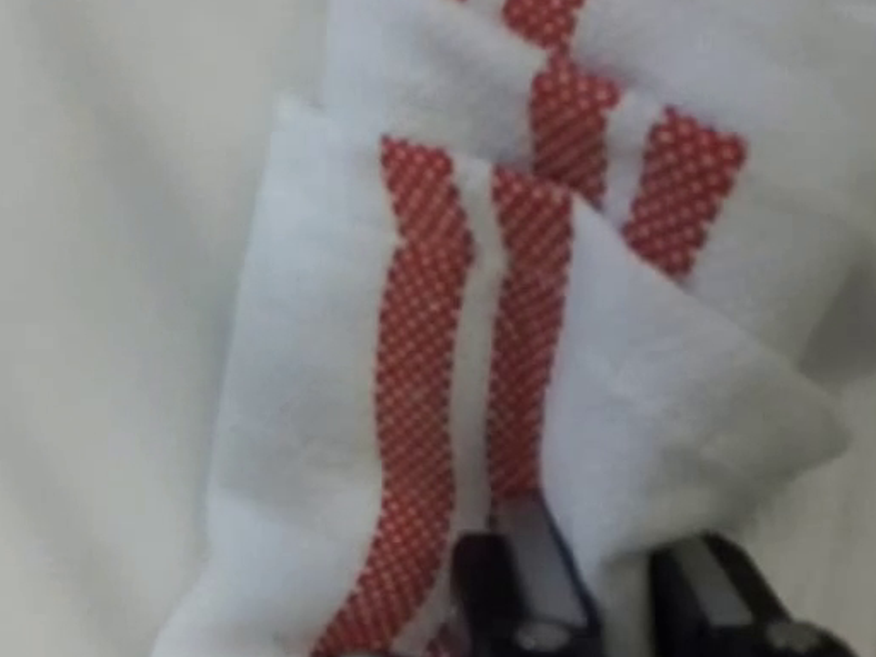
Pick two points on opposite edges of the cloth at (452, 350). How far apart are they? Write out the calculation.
Actual size ~ 7.2 cm
Opposite edges: (245, 253), (769, 498)
Size in pixels = sqrt((769 - 245)**2 + (498 - 253)**2) = 578 px
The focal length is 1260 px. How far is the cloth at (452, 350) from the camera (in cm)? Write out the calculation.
Distance = focal length * actual size / size in pixels = 1260 * 7.2 / 578 = 15.7 cm
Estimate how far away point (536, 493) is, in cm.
15.9
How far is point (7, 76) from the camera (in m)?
0.192
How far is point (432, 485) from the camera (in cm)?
16.1
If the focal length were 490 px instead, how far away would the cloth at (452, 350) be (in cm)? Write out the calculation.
Distance = focal length * actual size / size in pixels = 490 * 7.2 / 578 = 6.1 cm
